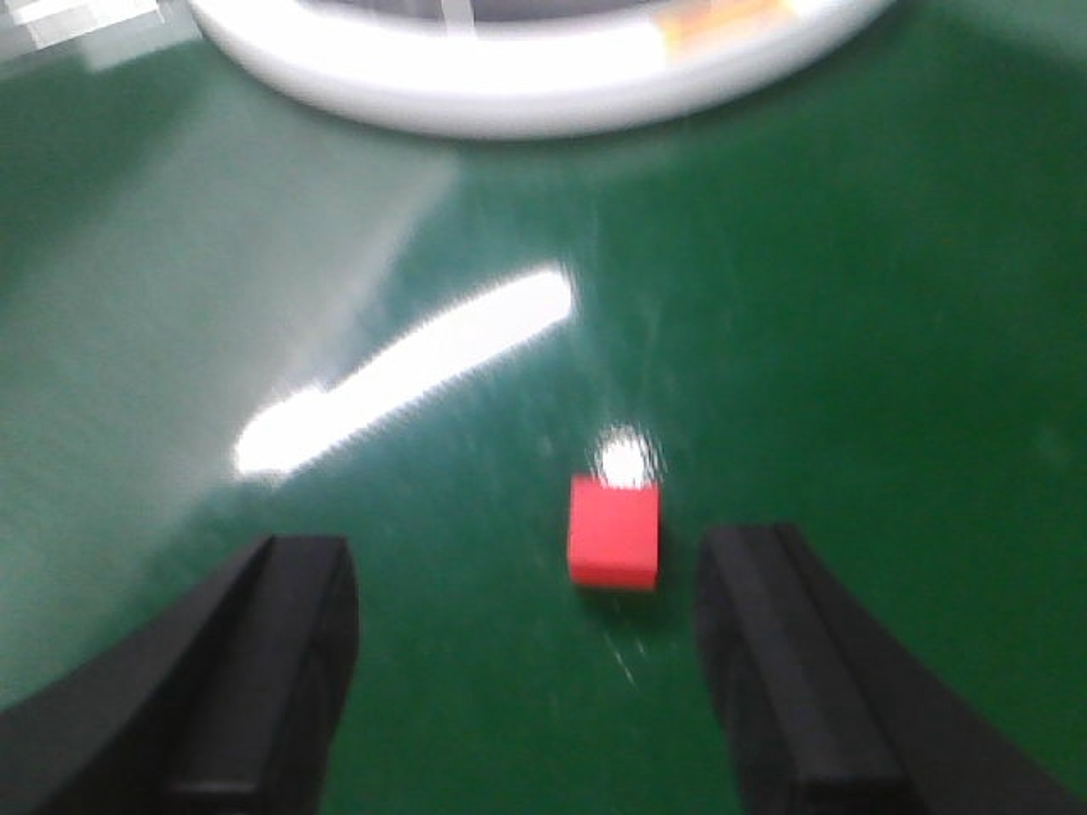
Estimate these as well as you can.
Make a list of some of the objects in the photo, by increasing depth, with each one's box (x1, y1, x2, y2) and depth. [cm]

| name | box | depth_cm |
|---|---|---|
| red cube | [567, 475, 659, 591] | 33.2 |
| white round plastic object | [190, 0, 893, 138] | 45.9 |

